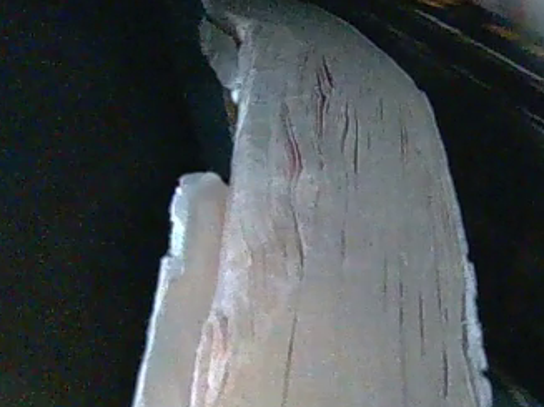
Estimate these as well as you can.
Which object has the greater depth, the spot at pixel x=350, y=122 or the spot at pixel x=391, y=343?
spot at pixel x=350, y=122
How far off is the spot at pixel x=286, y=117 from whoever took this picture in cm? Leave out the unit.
9.2
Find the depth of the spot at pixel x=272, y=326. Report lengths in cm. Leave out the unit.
6.5
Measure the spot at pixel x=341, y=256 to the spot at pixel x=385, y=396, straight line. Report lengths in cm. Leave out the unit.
1.7
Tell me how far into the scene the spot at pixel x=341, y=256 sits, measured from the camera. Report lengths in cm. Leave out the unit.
7.2
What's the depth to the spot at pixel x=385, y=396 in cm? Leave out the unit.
6.1
